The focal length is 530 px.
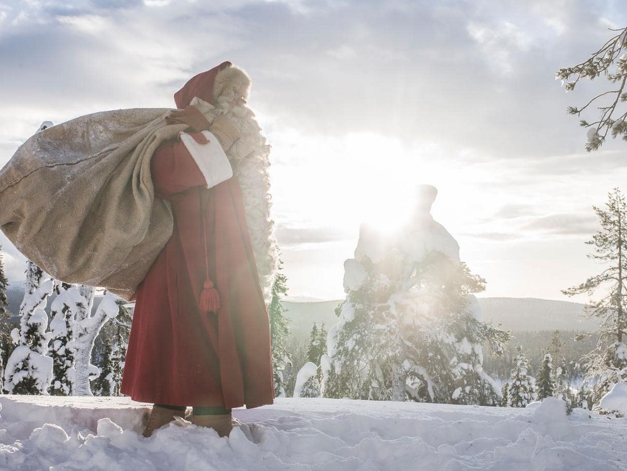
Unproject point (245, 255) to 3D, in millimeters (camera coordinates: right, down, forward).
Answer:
(-503, 153, 4001)

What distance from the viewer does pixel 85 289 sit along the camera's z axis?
15818mm

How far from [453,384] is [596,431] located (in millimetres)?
11846

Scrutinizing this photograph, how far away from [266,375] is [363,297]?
43.3 ft

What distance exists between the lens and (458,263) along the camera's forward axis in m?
16.8

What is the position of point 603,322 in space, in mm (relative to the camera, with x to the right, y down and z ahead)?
(11736, 3505, 20915)

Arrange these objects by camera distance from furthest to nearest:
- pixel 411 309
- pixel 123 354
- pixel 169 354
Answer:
1. pixel 123 354
2. pixel 411 309
3. pixel 169 354

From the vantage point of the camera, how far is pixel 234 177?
4.17 metres

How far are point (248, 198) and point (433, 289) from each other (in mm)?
13220

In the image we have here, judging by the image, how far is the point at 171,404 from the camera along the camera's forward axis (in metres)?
3.61

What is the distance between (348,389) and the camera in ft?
53.8

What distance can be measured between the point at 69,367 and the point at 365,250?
9.83 metres

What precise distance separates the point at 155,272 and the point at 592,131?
15.0ft

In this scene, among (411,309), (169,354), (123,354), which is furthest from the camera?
(123,354)

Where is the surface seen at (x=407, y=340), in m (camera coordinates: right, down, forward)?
(2.89, 3.20, 16.07)

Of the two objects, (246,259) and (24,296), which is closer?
(246,259)

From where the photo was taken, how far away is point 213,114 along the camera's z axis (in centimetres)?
422

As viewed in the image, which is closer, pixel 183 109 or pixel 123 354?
pixel 183 109

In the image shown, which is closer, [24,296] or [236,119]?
[236,119]

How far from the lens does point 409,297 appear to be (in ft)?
53.8

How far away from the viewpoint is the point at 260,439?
11.7ft

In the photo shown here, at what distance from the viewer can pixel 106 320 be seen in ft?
52.0

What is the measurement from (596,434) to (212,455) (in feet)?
9.77
